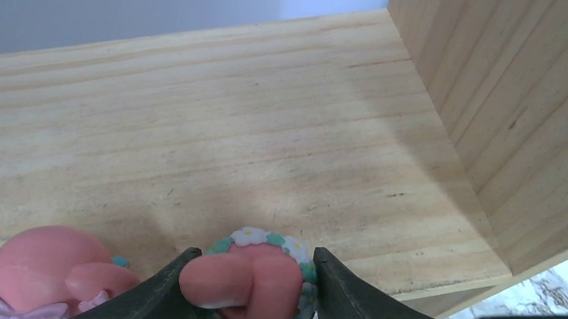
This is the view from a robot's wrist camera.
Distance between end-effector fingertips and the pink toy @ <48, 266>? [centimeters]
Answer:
7.4 cm
